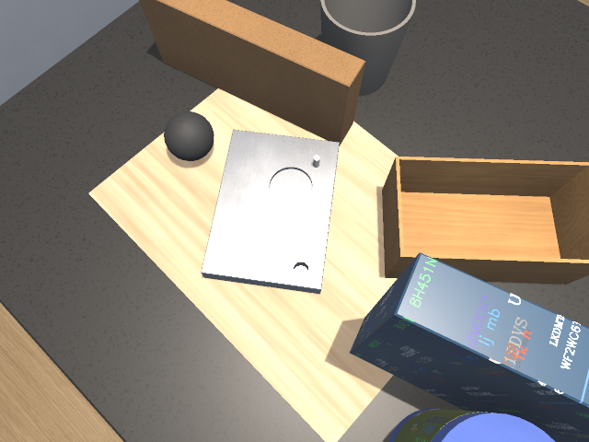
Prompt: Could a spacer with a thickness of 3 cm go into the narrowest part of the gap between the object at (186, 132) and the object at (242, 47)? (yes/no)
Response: yes

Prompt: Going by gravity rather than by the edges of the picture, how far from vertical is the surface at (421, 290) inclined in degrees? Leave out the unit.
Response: 90

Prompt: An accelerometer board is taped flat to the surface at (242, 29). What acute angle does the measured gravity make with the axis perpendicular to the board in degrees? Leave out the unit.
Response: 0

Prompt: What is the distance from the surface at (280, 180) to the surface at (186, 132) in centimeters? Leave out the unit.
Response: 8

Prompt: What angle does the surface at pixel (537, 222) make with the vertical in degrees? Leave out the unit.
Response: 90

